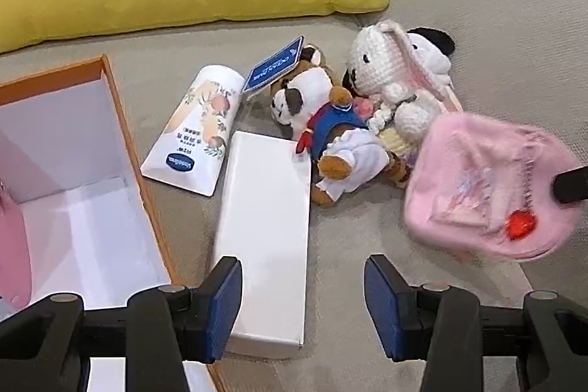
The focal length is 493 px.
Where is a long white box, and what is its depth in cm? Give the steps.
Location: (265, 244)
Edges: (213, 243), (308, 246)
Apparent size = √((308 − 213)² + (246 − 243)²) = 95 px
Physical size ≈ 6.1 cm
Depth = focal length × physical size ÷ apparent size = 493 × 6.1 ÷ 95 = 31.7 cm
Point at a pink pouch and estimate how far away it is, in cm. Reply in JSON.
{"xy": [485, 195], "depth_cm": 30.9}
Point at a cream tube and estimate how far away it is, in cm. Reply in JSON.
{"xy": [199, 131], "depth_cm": 36.8}
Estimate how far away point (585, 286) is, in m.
0.342
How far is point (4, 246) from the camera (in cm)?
23.9
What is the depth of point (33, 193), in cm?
30.7
